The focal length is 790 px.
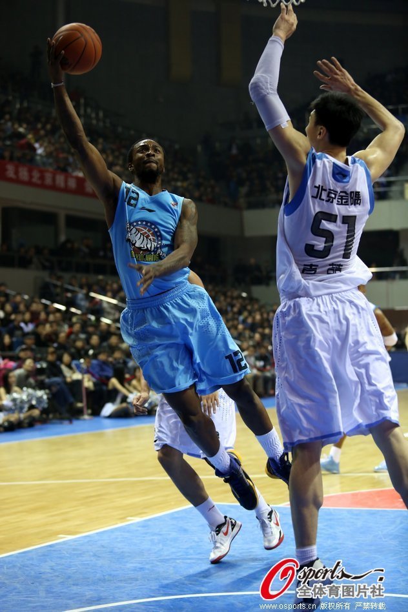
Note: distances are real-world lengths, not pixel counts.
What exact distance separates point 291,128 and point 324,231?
1.60 ft

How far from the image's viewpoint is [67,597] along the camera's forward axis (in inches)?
161

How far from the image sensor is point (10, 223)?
2519 centimetres

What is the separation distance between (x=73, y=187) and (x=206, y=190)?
270 inches

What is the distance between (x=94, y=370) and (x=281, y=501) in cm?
958

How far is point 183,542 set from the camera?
17.5 feet

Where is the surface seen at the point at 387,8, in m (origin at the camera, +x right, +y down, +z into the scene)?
(7.86, -12.73, 33.88)

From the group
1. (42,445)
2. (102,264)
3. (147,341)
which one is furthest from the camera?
(102,264)

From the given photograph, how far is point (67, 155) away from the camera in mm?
24453

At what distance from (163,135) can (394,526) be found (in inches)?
1098

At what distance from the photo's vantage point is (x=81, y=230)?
1083 inches

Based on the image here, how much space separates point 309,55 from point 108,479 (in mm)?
28911

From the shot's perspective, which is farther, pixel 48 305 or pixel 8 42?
pixel 8 42

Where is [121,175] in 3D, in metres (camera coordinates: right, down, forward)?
(-2.72, -4.28, 25.92)

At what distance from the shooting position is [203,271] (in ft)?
94.5

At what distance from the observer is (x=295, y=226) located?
360cm

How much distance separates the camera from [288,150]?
3.46m

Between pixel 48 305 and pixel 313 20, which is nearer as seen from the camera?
pixel 48 305

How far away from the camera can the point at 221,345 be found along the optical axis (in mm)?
4598

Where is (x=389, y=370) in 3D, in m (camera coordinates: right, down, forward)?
(0.89, 0.31, 3.79)

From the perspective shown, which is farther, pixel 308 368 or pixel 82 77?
pixel 82 77

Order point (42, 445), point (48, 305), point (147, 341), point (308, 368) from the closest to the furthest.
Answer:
point (308, 368) < point (147, 341) < point (42, 445) < point (48, 305)

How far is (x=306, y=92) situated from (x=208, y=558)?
3102 centimetres
